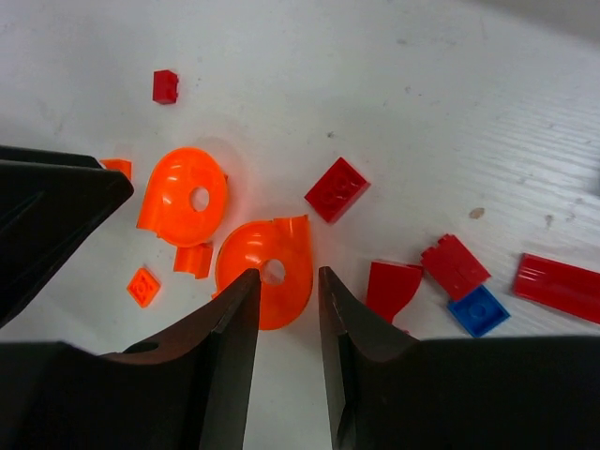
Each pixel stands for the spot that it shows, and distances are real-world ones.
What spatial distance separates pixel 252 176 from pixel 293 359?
0.090m

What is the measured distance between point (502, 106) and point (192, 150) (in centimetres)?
13.3

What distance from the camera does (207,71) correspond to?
193mm

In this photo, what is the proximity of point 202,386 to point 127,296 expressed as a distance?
0.556ft

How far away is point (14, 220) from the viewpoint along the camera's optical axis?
131 mm

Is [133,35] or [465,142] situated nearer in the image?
[465,142]

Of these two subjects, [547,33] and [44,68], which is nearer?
[547,33]

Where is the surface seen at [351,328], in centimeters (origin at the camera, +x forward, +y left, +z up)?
(8.5, -1.1, -2.3)

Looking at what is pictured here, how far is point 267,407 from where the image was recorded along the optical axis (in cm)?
17.9

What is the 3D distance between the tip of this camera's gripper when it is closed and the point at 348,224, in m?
0.036

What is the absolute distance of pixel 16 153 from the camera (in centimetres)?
15.9

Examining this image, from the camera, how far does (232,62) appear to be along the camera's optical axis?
0.614 feet

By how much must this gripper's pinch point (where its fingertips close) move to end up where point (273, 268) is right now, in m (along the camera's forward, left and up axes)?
(0.020, 0.008, 0.001)

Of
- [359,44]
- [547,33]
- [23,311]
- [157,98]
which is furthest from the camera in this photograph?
[23,311]

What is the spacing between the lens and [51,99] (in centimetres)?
23.9

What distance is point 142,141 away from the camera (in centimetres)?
20.9

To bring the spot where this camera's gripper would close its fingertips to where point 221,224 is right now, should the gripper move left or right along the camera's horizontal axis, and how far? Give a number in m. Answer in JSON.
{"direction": "left", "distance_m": 0.036}

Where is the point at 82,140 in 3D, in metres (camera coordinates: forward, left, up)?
(0.228, 0.136, 0.054)

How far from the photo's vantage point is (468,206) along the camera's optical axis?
14.6 centimetres

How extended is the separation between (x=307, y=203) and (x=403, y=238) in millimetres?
46

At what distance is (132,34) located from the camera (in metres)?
0.213

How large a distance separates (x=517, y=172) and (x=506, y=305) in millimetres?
51

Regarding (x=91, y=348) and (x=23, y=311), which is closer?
(x=91, y=348)

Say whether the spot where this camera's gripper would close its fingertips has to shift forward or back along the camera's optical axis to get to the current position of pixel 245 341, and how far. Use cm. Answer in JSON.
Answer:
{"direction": "back", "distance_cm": 4.1}

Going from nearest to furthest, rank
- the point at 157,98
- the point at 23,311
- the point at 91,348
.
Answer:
the point at 157,98 → the point at 91,348 → the point at 23,311

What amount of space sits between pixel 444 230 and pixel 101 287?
195mm

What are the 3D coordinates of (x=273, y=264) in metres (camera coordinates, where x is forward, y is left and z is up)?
(0.169, 0.013, -0.017)
